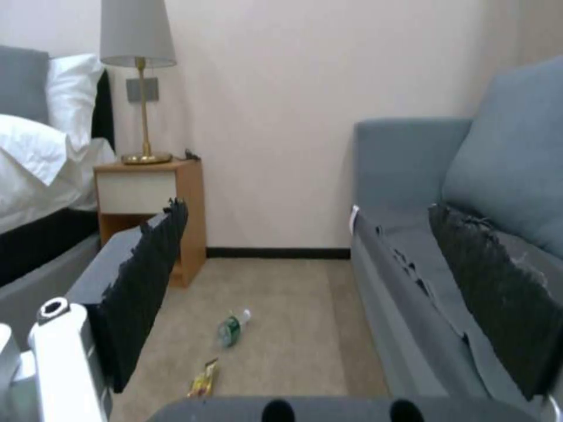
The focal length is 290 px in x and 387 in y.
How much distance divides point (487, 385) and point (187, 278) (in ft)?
4.069

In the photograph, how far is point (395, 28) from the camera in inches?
55.56

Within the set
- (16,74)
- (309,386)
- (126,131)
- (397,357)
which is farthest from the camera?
(126,131)

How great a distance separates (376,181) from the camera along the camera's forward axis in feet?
4.541

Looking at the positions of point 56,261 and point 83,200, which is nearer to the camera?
point 56,261

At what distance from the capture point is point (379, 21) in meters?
1.413

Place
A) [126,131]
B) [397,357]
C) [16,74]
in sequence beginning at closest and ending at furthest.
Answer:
[397,357]
[16,74]
[126,131]

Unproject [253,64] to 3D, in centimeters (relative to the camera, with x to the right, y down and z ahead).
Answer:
(-15.4, -58.1, 149.8)

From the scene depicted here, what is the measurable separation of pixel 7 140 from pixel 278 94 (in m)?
1.096

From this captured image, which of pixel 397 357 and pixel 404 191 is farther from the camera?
pixel 404 191

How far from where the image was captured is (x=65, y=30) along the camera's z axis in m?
1.536

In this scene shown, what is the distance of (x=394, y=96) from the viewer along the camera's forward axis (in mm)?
1463

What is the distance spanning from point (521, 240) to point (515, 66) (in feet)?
3.114

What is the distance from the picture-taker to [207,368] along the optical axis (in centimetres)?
87.3

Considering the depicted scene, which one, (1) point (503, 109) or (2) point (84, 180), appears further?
(2) point (84, 180)

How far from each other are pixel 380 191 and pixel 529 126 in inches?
23.18

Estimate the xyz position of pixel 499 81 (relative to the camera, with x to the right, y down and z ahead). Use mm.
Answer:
(859, -384, 1122)

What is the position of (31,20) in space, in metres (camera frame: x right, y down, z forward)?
(-1.362, -0.773, 1.535)

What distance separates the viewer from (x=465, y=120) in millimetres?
1282

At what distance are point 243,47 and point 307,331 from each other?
3.642 feet

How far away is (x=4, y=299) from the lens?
2.931 feet

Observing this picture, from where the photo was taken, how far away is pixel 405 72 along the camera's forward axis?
1440 mm

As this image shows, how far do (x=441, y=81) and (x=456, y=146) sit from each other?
0.305 meters
